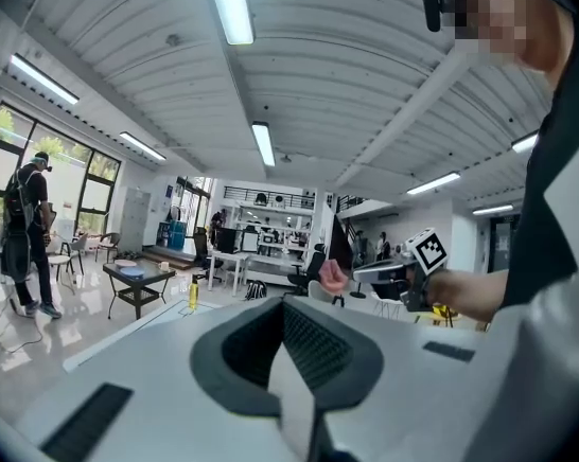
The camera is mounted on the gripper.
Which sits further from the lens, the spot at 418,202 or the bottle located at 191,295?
the spot at 418,202
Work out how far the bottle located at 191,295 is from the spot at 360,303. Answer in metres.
3.57 meters
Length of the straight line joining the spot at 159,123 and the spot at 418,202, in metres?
6.87 meters
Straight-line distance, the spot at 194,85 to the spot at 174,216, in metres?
4.38 meters
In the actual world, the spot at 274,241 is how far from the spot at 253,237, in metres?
0.60 meters
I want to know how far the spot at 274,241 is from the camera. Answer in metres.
3.89 meters
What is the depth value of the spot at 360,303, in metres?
3.34 meters
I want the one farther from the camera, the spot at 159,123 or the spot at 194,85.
the spot at 159,123
